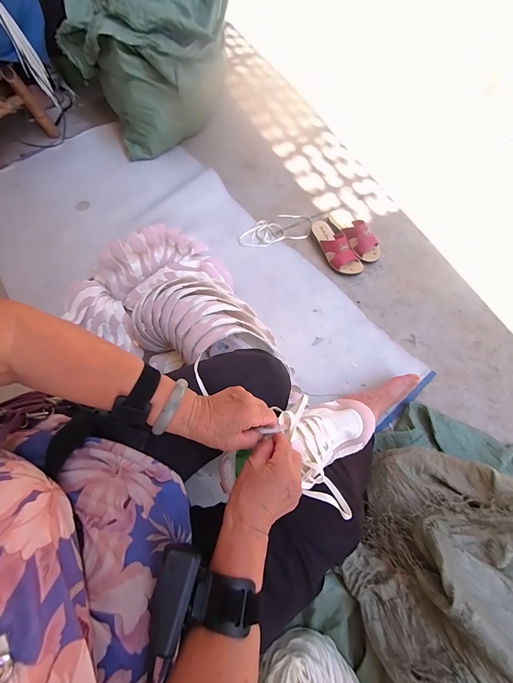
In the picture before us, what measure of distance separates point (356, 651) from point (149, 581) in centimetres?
57.3

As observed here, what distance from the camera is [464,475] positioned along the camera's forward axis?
1.810 ft

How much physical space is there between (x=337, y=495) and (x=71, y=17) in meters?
1.628

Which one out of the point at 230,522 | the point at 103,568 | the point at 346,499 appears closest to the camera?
the point at 103,568

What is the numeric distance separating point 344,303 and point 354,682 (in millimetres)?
836

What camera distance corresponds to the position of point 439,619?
471 millimetres

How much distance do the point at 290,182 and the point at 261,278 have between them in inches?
17.31

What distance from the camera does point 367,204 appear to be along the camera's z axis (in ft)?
3.267

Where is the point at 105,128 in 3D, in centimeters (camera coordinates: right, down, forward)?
(-59.9, -84.4, 110.7)

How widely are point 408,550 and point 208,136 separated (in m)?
1.374

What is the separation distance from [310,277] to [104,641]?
0.844 meters

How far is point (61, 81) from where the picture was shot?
1.214 meters

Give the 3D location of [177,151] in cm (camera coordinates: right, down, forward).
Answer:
(-30.5, -73.5, 107.7)

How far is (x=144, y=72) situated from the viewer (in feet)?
2.837

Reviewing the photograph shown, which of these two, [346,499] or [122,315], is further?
[122,315]

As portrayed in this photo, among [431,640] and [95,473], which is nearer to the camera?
[95,473]

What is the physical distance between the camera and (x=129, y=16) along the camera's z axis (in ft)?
2.632

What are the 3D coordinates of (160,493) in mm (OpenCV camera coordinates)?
(-117, 187, 342)

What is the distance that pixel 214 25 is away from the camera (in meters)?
0.910

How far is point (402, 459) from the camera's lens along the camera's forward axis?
0.606 meters

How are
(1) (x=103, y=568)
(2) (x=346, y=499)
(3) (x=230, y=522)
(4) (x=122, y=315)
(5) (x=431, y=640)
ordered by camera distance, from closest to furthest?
(1) (x=103, y=568) → (3) (x=230, y=522) → (2) (x=346, y=499) → (5) (x=431, y=640) → (4) (x=122, y=315)

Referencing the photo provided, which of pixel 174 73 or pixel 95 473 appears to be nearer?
pixel 95 473

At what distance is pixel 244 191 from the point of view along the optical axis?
102.1 cm
